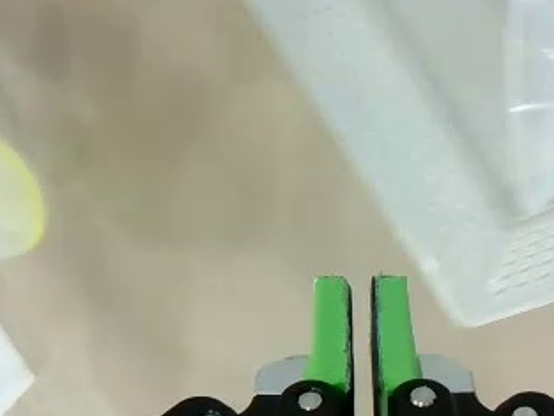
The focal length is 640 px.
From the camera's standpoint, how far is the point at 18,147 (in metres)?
0.564

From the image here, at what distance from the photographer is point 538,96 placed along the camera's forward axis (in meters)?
0.305

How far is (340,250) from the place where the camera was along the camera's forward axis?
1.370 ft

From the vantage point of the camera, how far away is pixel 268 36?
376mm

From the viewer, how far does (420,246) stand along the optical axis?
11.71 inches

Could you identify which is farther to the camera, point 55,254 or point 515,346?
point 55,254

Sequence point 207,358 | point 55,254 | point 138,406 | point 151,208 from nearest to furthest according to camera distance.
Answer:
point 151,208 < point 207,358 < point 55,254 < point 138,406

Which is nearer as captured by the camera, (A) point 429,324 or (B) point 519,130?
(B) point 519,130

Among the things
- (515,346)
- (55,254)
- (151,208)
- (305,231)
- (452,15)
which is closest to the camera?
(452,15)

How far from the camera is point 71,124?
507 mm

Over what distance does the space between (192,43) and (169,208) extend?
13.6 cm

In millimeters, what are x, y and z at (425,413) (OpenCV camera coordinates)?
(25, 36, 106)

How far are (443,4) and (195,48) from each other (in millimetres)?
170

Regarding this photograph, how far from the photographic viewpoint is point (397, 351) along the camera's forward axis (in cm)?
12.8

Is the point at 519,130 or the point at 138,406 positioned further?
the point at 138,406

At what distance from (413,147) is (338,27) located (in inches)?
2.82

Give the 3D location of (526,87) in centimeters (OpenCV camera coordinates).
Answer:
(12.8, -6.1, 30.7)

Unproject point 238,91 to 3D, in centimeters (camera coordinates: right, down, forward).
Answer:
(-2.5, -7.4, 40.5)

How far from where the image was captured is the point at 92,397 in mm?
705

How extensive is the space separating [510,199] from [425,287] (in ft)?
0.282

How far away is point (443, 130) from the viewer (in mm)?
337

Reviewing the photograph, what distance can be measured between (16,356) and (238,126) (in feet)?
1.719

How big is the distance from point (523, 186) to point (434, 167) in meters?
0.054
